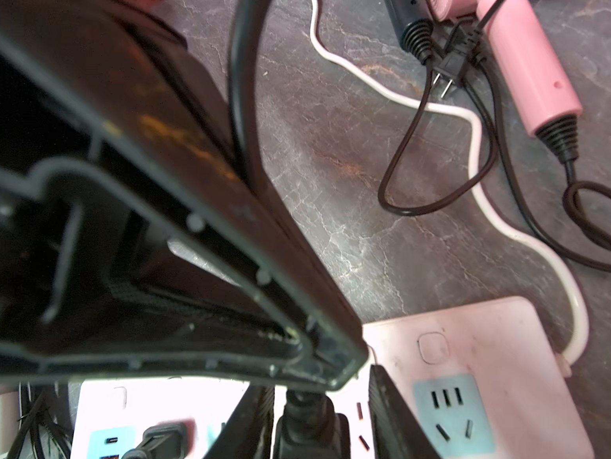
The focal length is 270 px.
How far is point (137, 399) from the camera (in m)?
0.174
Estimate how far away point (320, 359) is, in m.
0.060
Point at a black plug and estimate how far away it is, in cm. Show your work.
Position in the image: (308, 434)
Opposite edges: (276, 431), (349, 431)
Size in pixels = 349 - 276 = 73 px
Actual size ≈ 2.2 cm
Depth = focal length · actual size / size in pixels = 270 · 2.2 / 73 = 8.1 cm
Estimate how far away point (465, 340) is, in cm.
15.1
